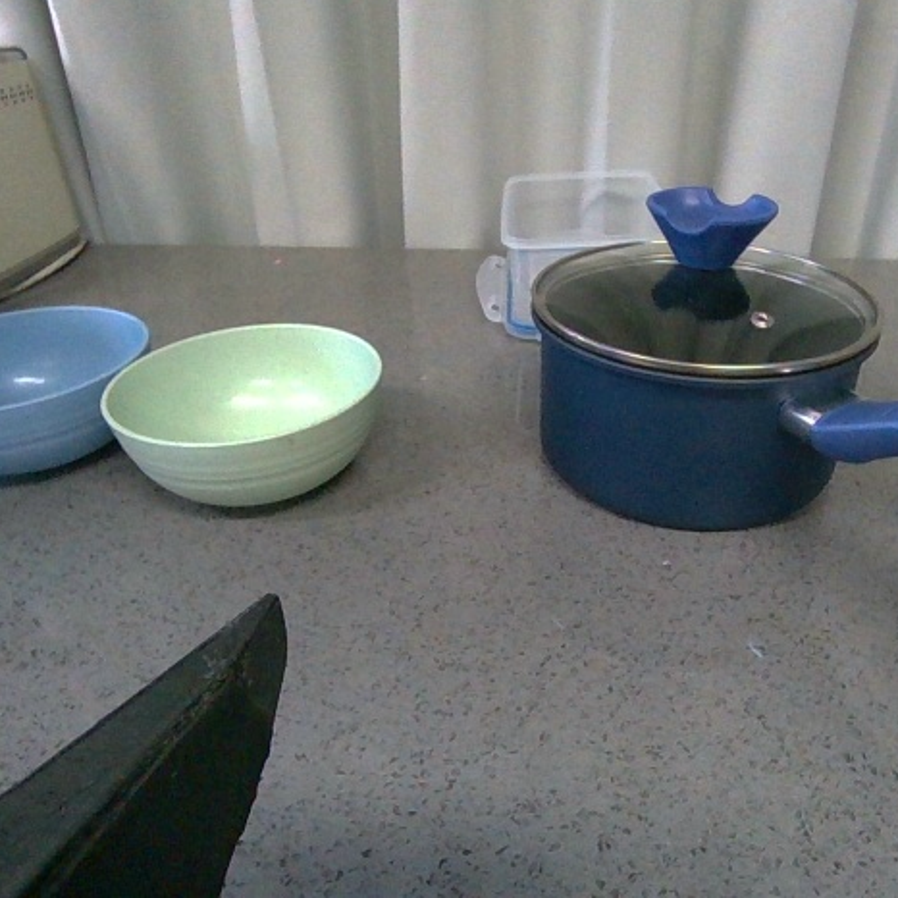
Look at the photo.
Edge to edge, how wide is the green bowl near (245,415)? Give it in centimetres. It measures about 11.9 cm.
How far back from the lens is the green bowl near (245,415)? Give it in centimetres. Looks like 44.1 cm.
